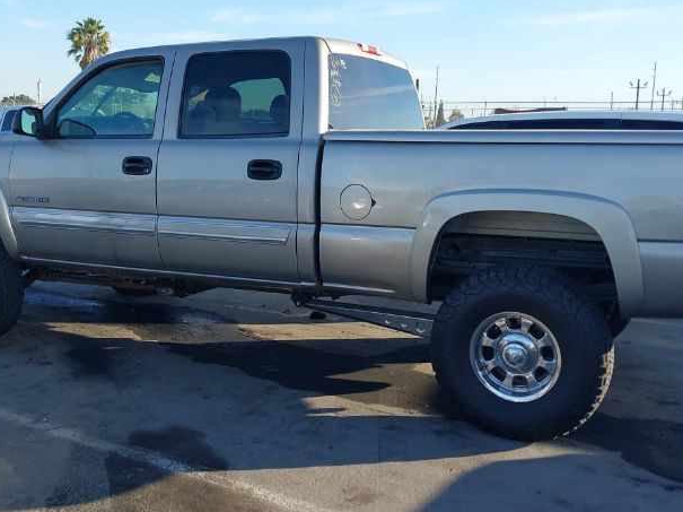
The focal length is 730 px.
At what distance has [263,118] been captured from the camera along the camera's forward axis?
4.50 metres

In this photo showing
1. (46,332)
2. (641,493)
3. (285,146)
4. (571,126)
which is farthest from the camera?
(571,126)

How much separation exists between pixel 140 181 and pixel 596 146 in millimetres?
2803

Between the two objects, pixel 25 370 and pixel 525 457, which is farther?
pixel 25 370

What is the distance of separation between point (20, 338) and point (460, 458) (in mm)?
3679

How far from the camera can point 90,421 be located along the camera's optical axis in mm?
4107

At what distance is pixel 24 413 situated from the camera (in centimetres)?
421

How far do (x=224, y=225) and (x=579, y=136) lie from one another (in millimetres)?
2140

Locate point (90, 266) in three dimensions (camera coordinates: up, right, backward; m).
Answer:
(-0.07, -1.77, -5.13)

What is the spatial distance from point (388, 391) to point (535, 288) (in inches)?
52.0

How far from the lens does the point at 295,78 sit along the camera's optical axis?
4.43 meters

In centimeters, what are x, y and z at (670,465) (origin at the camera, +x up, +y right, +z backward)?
(-105, 165, -370)

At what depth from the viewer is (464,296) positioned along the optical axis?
13.0ft

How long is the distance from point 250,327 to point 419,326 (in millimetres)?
2288

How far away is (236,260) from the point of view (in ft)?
14.8

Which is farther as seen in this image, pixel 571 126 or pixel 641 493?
pixel 571 126

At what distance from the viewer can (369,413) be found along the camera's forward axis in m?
4.32

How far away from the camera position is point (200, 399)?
447 cm

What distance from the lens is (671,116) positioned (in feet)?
24.4

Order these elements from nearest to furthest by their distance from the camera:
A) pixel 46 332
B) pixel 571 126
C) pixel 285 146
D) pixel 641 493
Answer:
1. pixel 641 493
2. pixel 285 146
3. pixel 46 332
4. pixel 571 126

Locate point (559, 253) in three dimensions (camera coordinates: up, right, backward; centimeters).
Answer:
(1, 125, -418)

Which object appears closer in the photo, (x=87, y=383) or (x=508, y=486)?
(x=508, y=486)

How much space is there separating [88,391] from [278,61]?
2378 mm
